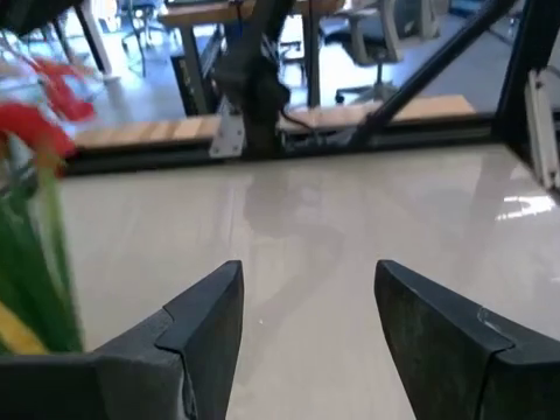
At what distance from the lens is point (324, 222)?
473mm

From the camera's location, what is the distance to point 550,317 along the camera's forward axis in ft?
1.126

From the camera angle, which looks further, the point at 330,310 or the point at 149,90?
the point at 149,90

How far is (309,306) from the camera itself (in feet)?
1.235

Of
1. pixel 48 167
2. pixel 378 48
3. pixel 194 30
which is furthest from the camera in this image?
pixel 378 48

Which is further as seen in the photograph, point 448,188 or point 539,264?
point 448,188

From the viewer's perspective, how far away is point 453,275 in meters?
0.390

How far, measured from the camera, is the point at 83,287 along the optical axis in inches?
16.57

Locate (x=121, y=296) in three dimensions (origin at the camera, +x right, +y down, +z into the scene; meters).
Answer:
(-0.172, 0.095, 0.407)

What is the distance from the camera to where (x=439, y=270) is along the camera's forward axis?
0.398 meters

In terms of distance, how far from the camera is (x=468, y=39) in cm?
47.8

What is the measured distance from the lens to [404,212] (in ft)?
1.553

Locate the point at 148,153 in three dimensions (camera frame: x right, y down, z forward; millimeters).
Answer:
(-220, -95, 630)

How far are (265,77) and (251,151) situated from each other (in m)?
0.121

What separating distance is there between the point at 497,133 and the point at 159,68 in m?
3.548

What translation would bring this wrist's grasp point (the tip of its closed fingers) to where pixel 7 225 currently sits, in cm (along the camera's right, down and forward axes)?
(-13.9, -1.2, 6.8)

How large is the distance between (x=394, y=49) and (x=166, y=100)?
1.731 meters

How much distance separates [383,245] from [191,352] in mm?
394

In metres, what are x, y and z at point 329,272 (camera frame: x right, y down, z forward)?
(0.053, 0.067, 0.409)

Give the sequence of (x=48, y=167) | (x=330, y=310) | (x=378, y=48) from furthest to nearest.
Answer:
1. (x=378, y=48)
2. (x=330, y=310)
3. (x=48, y=167)

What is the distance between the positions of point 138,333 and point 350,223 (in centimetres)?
41.6

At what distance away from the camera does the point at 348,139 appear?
1.915 feet

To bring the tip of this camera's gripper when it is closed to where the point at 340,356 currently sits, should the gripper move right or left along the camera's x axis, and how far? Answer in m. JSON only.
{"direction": "right", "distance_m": 0.044}

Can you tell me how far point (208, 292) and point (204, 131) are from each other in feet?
2.056

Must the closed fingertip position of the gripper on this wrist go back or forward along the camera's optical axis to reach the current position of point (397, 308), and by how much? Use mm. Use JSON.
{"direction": "back", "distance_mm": 19}

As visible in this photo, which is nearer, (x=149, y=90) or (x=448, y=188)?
(x=448, y=188)

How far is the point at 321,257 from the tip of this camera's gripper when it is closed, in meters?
0.321
